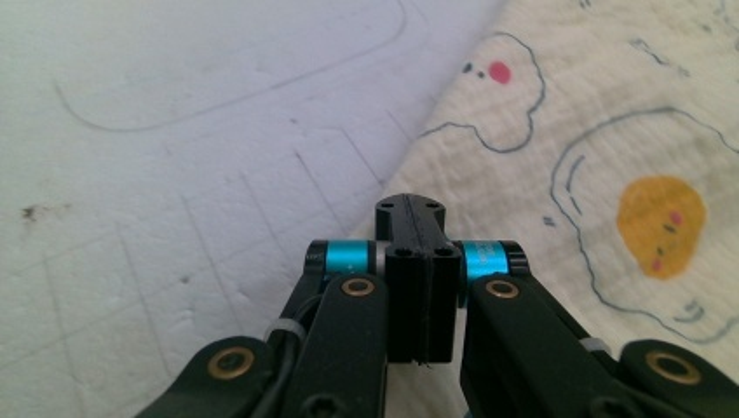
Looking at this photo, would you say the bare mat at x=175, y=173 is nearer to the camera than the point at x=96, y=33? yes
